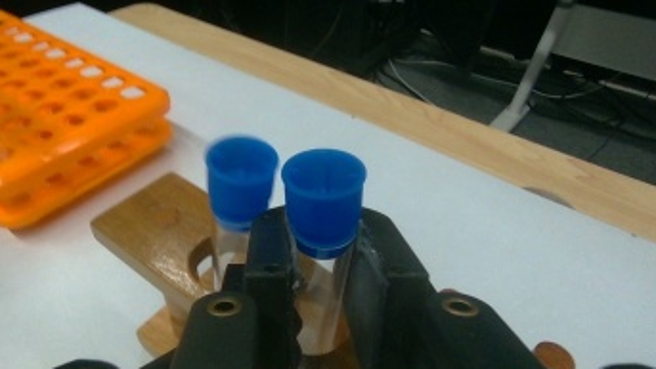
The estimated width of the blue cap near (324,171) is 0.013 meters.
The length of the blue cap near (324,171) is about 0.019 meters.
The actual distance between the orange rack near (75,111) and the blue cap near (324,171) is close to 0.228 meters.
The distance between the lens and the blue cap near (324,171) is 0.071 meters.
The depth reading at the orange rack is 0.250 meters.
